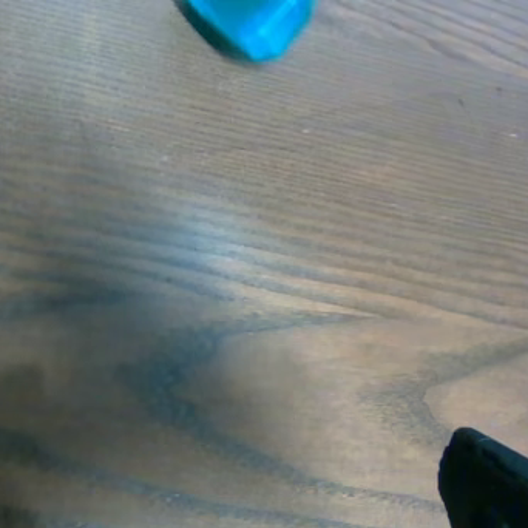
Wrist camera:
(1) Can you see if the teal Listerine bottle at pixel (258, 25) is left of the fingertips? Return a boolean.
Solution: False
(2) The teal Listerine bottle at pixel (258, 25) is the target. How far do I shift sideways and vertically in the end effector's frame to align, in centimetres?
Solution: 3.1 centimetres to the right and 7.6 centimetres up.
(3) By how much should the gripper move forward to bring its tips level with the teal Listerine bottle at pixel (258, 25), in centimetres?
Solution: 20.9 centimetres.
